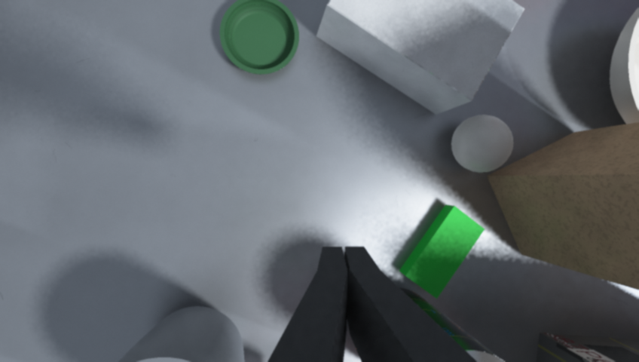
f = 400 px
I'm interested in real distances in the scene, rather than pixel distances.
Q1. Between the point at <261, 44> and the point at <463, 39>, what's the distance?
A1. 0.14 metres

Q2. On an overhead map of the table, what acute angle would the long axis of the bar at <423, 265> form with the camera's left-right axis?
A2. 53°

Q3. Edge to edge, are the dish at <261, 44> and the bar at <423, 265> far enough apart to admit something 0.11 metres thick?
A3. yes

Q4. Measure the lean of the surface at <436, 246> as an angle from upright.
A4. 90°

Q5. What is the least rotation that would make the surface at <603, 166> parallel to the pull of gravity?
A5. 0°

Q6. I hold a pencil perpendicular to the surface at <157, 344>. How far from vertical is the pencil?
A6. 88°

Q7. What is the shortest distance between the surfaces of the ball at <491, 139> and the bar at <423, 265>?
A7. 0.03 metres

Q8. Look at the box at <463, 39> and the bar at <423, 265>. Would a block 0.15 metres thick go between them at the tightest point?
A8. no

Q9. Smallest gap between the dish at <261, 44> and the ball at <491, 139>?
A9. 0.13 metres

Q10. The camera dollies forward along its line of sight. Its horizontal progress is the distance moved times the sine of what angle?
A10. 7°

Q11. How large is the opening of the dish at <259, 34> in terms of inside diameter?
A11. 0.05 metres

